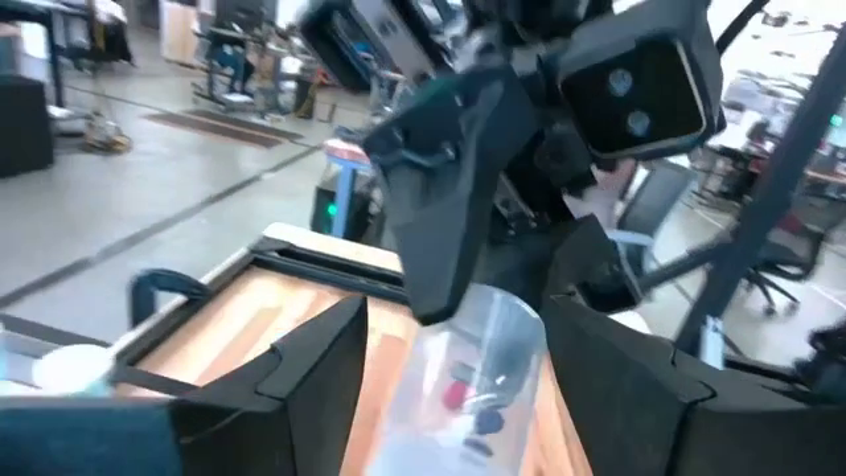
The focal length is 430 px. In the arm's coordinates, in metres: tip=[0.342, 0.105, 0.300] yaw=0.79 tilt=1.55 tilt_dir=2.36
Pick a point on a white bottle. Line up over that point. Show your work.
White bottle: pixel (463, 403)
Going straight down, the gripper lands at: (458, 342)
Offset right in the image ~ 0.003 m
Offset up in the image ~ -0.013 m
Image right, in the arm's axes = (cos(yaw), sin(yaw)) = (cos(0.79), sin(0.79)) = (0.704, 0.710)
Image up, in the arm's axes = (-sin(yaw), cos(yaw)) = (-0.710, 0.704)
Move = offset right * image right + offset up * image up = 0.003 * (0.704, 0.710) + (-0.013) * (-0.710, 0.704) = (0.011, -0.007) m
Goal = tip + move = (0.342, 0.105) + (0.011, -0.007) = (0.353, 0.098) m
Distance to move = sqrt(0.011**2 + (-0.007)**2) = 0.013 m
Lined up to begin with (within 0.02 m)? 0.013 < 0.02, so yes
